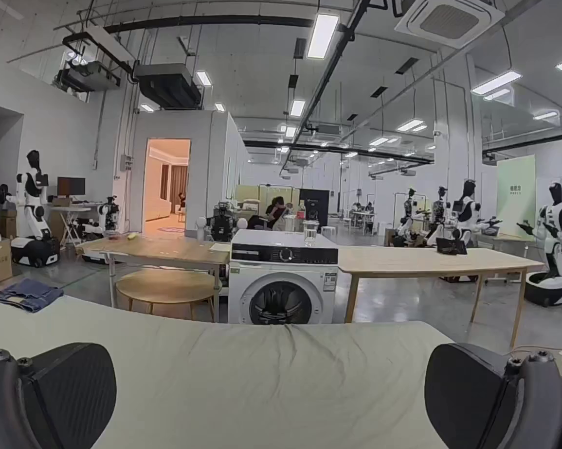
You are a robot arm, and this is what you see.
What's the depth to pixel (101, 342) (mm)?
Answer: ~749 mm
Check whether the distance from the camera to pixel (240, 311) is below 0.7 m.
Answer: no
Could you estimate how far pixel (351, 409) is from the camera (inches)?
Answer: ~23.1 in
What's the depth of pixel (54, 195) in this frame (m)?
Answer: ~4.134 m
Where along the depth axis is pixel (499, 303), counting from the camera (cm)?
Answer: ~267.6 cm
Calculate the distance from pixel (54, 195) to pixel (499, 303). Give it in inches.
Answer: ~291.6 in
